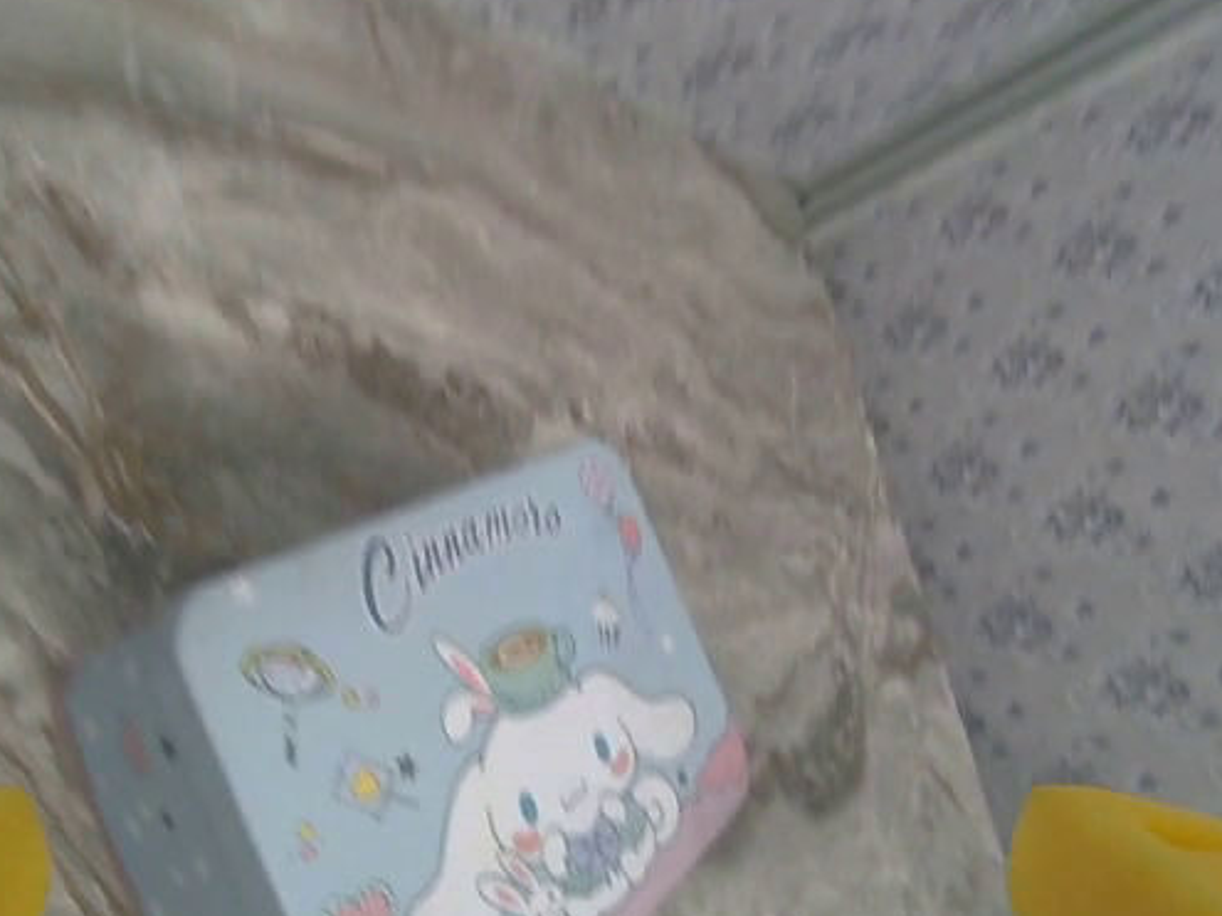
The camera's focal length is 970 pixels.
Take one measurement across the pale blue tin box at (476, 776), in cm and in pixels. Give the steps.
Actual span ≈ 18.2 cm
Endpoints: (140, 911), (713, 682)
Span in the image = √((713 − 140)² + (911 − 682)²) = 617 px
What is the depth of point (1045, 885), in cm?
8.8
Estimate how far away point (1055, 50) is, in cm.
65.7
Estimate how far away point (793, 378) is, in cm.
62.6
